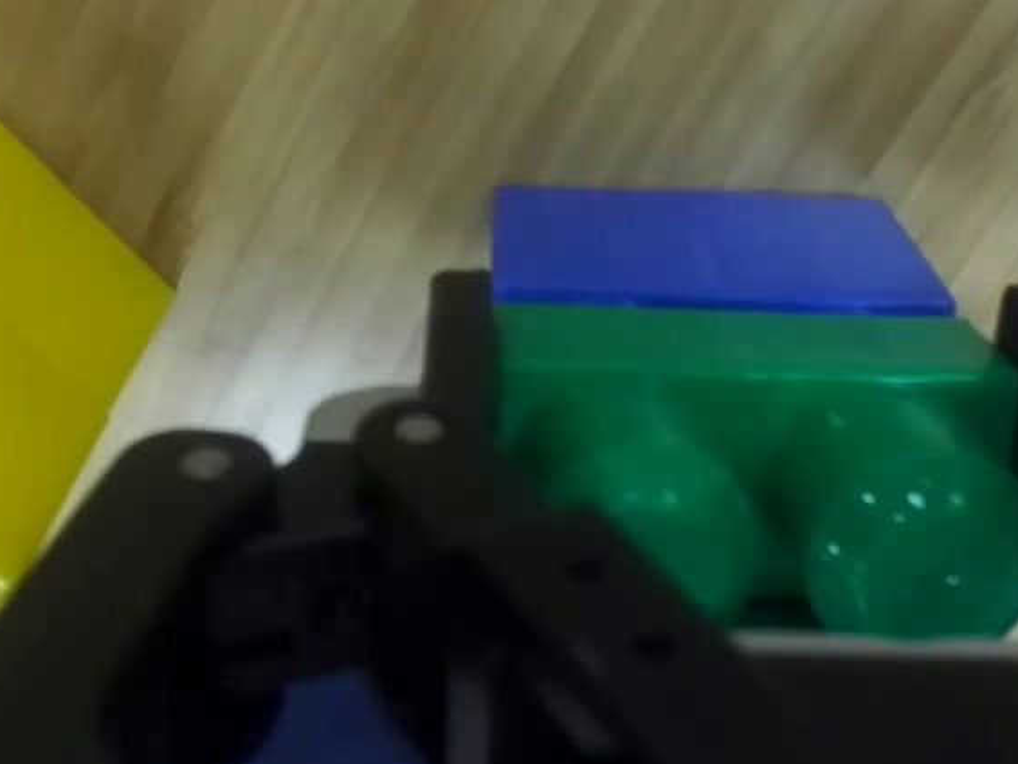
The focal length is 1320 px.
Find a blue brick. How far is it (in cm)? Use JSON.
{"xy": [710, 251], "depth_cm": 18.1}
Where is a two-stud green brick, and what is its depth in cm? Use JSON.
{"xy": [782, 444], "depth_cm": 14.7}
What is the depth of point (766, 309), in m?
0.166
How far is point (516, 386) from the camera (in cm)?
14.5
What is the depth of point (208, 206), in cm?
21.0
